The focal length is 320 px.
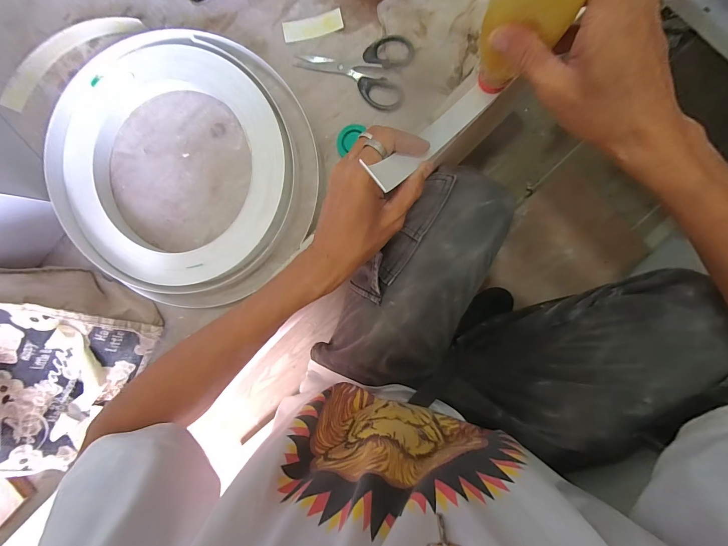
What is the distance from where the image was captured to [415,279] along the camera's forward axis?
0.350m

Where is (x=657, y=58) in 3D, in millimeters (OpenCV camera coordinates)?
(175, -128, 190)

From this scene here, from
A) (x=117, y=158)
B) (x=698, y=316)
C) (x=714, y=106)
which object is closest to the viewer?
(x=698, y=316)

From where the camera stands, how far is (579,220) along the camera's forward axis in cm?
63.5

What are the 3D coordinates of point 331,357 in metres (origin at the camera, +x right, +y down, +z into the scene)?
(-0.044, 0.116, 0.437)

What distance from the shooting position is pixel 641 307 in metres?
0.295

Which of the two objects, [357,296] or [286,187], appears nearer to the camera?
[286,187]

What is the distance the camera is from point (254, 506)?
0.226 m

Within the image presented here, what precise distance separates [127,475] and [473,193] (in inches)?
14.42

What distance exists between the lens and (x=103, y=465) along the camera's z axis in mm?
232

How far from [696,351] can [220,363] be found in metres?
0.402

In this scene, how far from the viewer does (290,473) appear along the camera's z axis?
0.923 feet

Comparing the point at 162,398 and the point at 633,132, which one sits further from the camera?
the point at 162,398

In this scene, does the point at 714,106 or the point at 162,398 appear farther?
the point at 714,106

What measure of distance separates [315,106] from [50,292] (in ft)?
1.110

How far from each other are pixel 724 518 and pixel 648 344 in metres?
0.135

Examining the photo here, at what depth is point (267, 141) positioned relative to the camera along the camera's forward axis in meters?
0.350

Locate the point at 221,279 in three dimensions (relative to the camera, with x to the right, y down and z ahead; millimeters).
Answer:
(-166, 8, 372)

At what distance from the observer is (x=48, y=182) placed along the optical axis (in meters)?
0.358

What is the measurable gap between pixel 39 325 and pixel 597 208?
2.789 feet

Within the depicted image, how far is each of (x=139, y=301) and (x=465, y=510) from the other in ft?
1.283

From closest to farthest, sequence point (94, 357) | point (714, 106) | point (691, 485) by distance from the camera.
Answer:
point (691, 485) → point (94, 357) → point (714, 106)

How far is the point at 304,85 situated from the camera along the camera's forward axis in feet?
1.205
